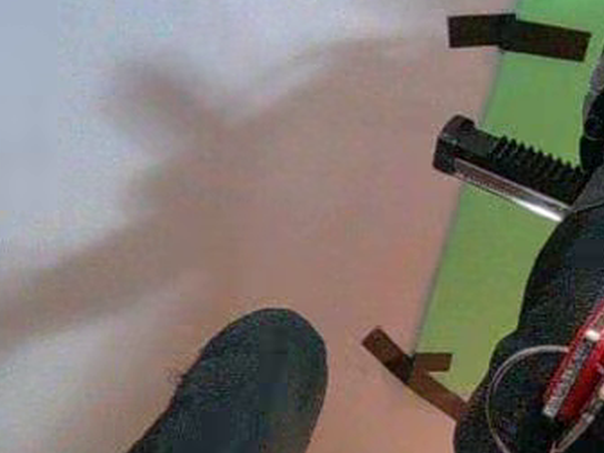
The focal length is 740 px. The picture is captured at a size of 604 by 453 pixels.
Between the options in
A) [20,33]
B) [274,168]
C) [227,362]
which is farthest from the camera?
[274,168]

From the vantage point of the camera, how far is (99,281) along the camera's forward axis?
1.393 feet

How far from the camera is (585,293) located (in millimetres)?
103

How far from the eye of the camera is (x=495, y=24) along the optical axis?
1.370 ft

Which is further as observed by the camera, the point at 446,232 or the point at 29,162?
the point at 446,232

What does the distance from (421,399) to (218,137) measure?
0.864ft

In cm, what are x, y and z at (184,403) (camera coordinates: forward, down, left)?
(7.5, 1.8, 1.2)

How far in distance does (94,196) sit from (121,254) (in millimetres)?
38

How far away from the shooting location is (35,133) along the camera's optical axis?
1.241 ft

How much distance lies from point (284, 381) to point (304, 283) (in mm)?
381

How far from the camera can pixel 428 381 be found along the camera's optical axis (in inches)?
20.95

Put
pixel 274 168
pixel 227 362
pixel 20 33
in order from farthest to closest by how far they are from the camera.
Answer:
1. pixel 274 168
2. pixel 20 33
3. pixel 227 362

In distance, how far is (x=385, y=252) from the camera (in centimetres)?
47.0

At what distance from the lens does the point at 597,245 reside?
0.372ft

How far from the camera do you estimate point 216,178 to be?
16.37 inches

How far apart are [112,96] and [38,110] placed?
3.4 centimetres

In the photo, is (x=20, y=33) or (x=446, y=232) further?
(x=446, y=232)

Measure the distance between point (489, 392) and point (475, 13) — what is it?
35.3 cm

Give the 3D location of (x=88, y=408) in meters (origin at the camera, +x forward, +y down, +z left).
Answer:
(0.462, 0.114, 0.130)

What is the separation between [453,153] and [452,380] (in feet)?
1.221

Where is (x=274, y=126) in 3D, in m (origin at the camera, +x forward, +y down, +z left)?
(0.411, -0.054, 0.014)

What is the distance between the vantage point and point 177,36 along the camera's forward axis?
0.375 meters
